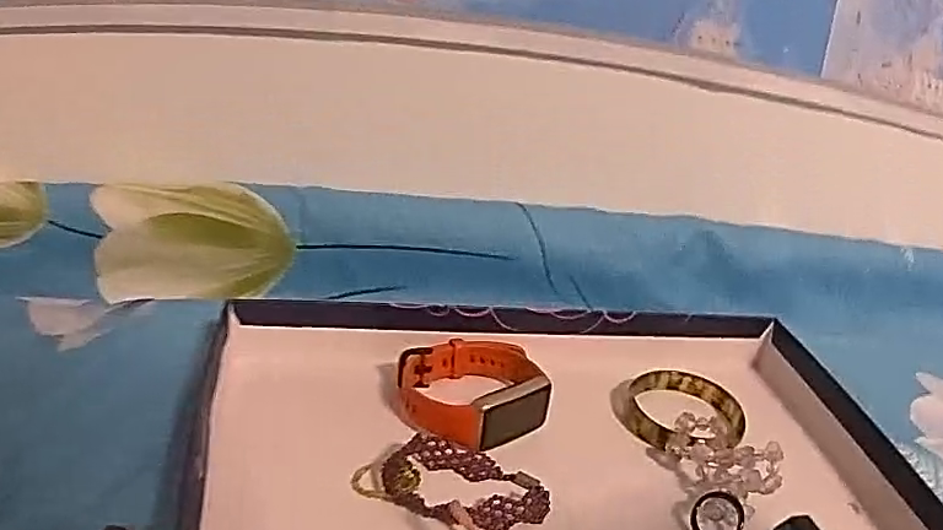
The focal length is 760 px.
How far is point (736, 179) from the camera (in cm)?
48.3
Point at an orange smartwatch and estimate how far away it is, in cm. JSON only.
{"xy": [507, 412], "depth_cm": 31.4}
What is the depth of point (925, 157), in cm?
49.7
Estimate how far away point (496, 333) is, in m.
0.38
